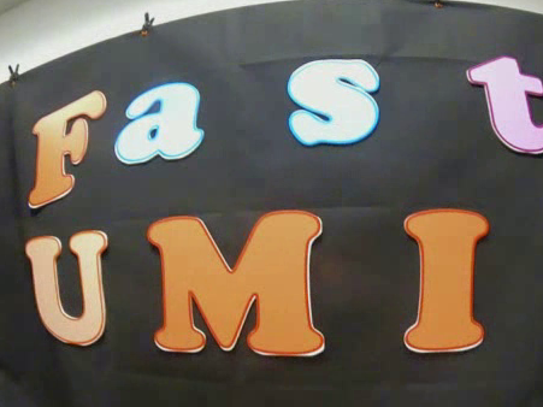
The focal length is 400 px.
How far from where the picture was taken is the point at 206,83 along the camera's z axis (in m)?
0.86

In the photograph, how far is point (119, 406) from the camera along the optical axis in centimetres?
75.5

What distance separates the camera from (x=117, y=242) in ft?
2.71

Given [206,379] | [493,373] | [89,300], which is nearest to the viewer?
[493,373]

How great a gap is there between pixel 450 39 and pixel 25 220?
3.960ft

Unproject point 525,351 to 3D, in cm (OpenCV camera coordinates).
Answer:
(48.9, 29.4, 56.8)

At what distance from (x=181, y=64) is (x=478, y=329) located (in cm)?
94.4

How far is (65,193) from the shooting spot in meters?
0.90

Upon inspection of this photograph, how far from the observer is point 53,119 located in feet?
3.18

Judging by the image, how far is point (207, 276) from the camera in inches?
29.50

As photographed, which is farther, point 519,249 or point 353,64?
point 353,64

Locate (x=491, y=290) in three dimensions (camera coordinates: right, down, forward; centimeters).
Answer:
(41.1, 16.6, 61.7)

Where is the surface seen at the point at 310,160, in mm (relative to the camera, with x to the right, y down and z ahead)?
(74, -98, 759)

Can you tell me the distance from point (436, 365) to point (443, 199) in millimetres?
359

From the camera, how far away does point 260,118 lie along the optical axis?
806 mm

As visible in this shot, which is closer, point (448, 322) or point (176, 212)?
point (448, 322)

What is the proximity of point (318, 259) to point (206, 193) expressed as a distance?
0.28 m

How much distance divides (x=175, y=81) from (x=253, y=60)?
19.4cm

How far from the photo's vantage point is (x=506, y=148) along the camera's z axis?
0.68 meters

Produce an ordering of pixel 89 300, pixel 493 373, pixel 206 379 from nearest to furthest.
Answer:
pixel 493 373 < pixel 206 379 < pixel 89 300

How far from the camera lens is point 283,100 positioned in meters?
0.81

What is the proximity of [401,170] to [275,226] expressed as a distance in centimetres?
27.3
